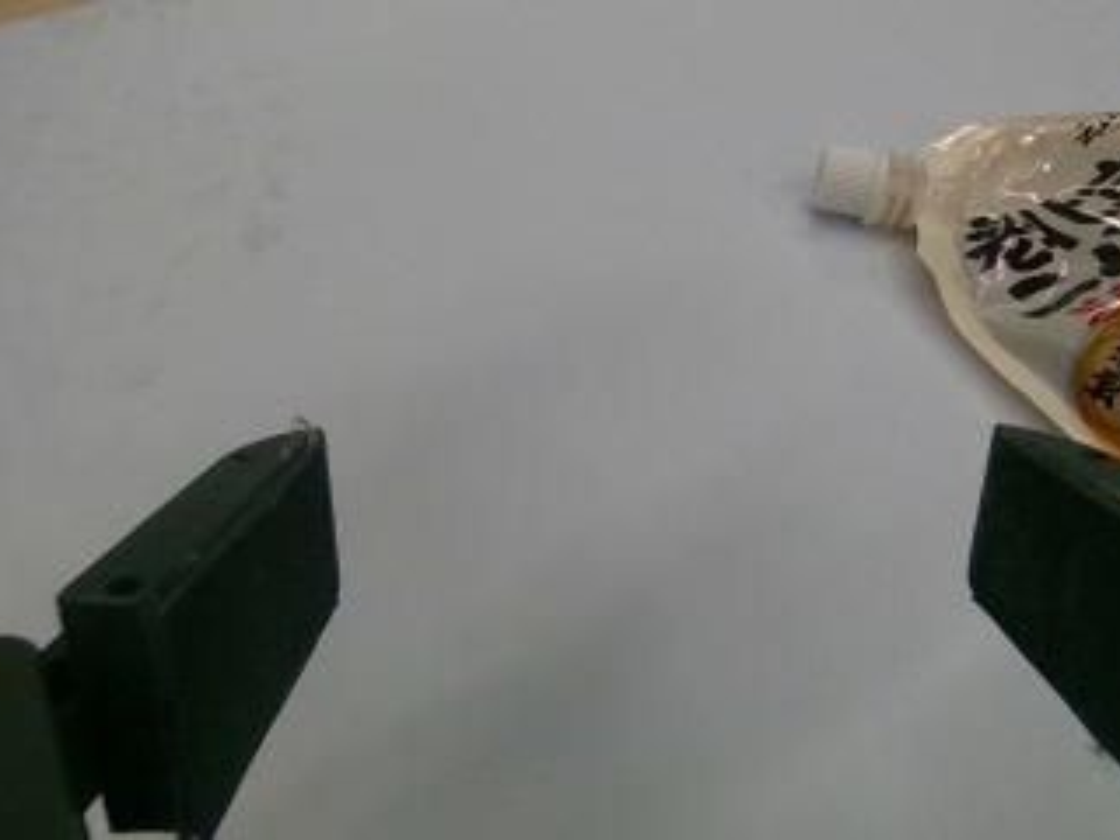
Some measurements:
**Question:** Please state where the packet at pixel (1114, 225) is relative to the camera as three numbers (x, y, z) in inches, using axes x right, y down, z forward.
**Answer:** [5.4, -1.9, 7.5]

